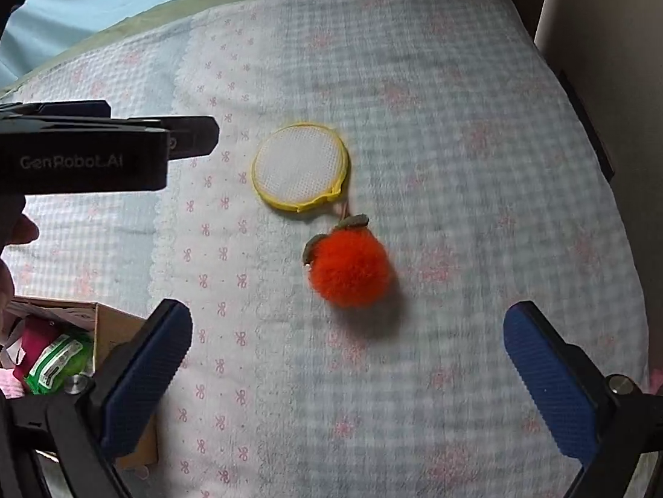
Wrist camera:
Is the pom-pom the wrong answer to 'which is more to the right in this image, the pom-pom or the green packet at (57, 359)?'
no
A hand reaching in from which edge of the photo is less likely to knock the cardboard box at (116, 329), left or right?
right
Facing the lens head-on, would the green packet at (57, 359) be off to your right or left?
right
